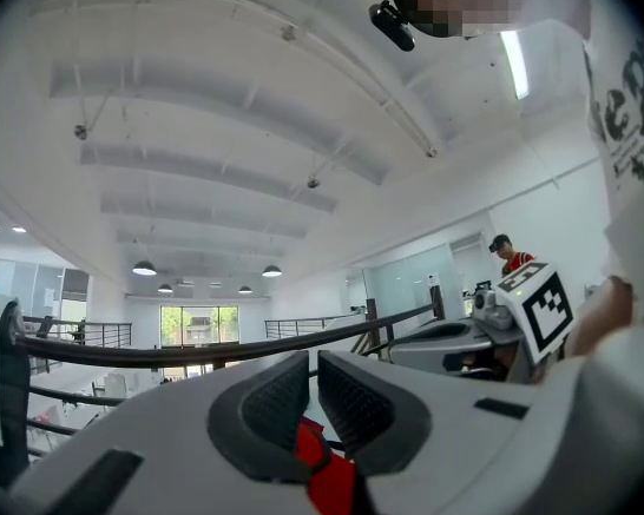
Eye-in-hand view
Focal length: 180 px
(1) I want the depth gap: how far behind the spot at pixel (453, 191) is the spot at pixel (197, 204)?
Solution: roughly 1.05 meters
(2) Depth check: is the spot at pixel (418, 136) in front of the spot at pixel (317, 276) from the camera's point of view? True or false?
Solution: true
(3) What's nearer the camera in this picture, the spot at pixel (269, 193) or the spot at pixel (447, 178)?
Solution: the spot at pixel (447, 178)
(4) How far is the spot at pixel (265, 191) from me, looking through this camera?
Solution: roughly 3.57 meters
(5) dist the spot at pixel (197, 204) to the spot at pixel (447, 178)?
Solution: roughly 5.25 meters
